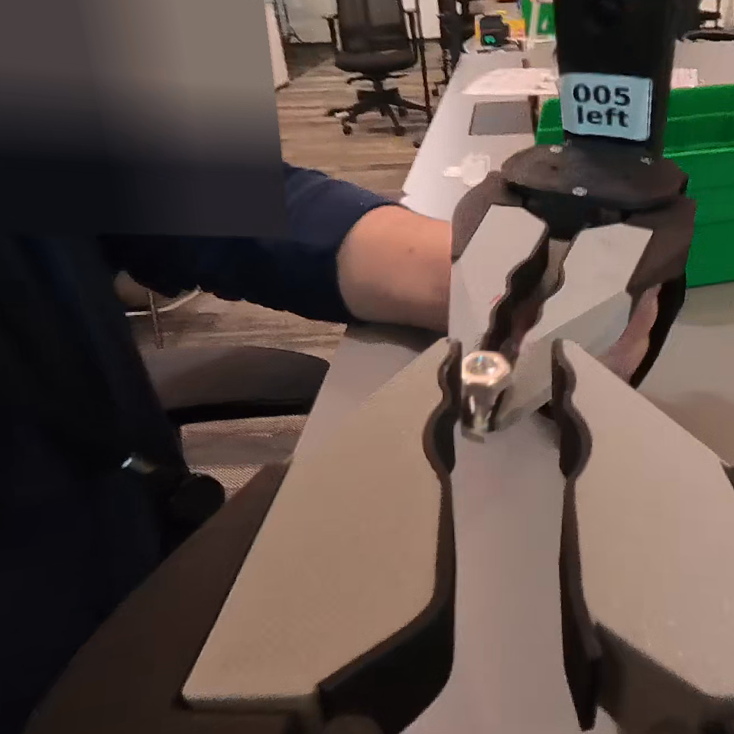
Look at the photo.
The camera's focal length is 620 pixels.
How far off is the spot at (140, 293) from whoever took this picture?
243.1 cm
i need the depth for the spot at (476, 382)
16.3 cm
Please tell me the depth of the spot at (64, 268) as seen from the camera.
35.3 cm
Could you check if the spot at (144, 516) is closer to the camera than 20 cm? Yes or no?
no
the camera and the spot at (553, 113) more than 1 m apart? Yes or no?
no
